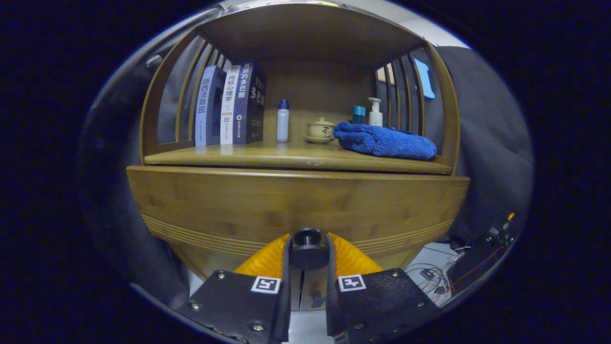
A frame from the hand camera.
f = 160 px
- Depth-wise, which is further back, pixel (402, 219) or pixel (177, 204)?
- Pixel (402, 219).
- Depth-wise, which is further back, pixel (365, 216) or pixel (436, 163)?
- Pixel (436, 163).
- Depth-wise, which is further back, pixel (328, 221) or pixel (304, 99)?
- Pixel (304, 99).
